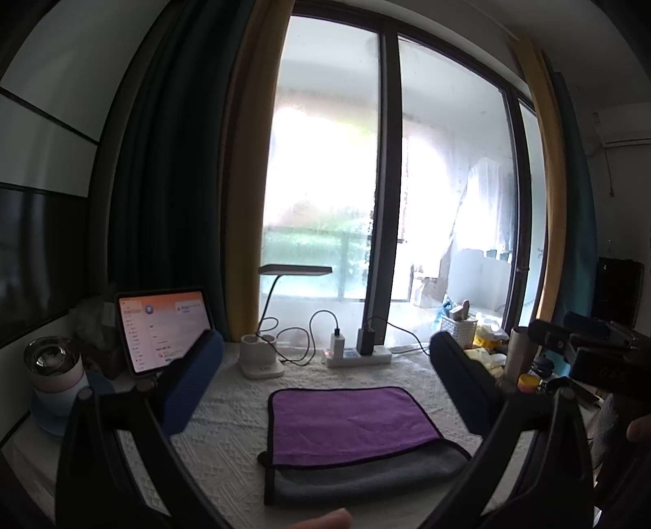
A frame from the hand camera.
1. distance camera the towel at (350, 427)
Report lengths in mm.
365 millimeters
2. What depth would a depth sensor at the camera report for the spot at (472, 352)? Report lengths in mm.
552 millimeters
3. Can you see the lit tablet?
Yes
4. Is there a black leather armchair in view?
No
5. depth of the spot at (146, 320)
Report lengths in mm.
428 millimeters
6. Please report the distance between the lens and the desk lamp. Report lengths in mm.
559 millimeters
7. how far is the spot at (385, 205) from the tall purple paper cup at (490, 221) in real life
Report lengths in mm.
Not in view
